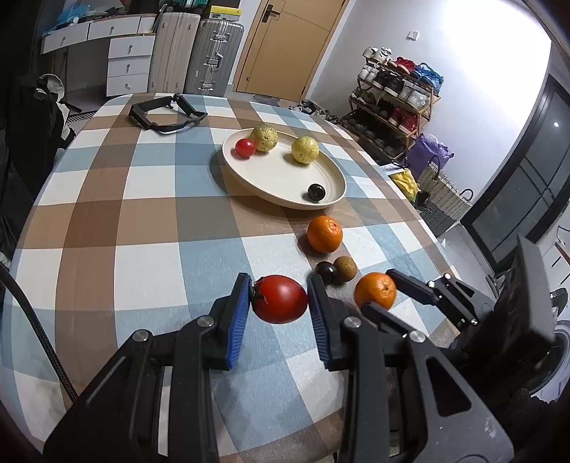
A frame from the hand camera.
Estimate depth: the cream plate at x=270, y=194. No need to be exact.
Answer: The camera is separated from the cream plate at x=270, y=194 by 0.28 m.
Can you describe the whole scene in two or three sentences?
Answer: Two black robotic grippers are working with round fruit-like or vegetable-like items in an indoor room. A pale plate holds several of the items, while others lie on a checked cloth. Suitcases, white drawers and a rack of shoes are in the background.
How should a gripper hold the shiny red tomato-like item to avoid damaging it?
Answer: Gently, with light, even pressure.
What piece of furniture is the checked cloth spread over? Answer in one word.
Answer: Table
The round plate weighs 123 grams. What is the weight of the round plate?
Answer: The round plate weighs 123 grams.
